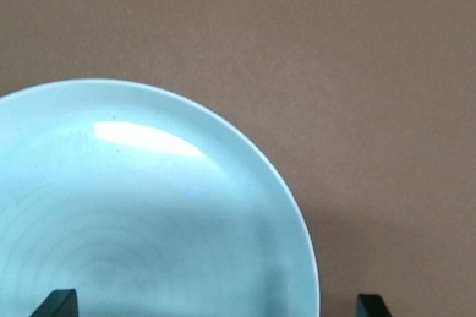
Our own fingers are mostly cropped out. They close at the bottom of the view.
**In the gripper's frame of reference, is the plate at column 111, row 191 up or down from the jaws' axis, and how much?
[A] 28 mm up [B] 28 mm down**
A

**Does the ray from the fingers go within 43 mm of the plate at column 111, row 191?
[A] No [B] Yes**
A

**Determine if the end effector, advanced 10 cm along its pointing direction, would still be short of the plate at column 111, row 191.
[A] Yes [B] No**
B

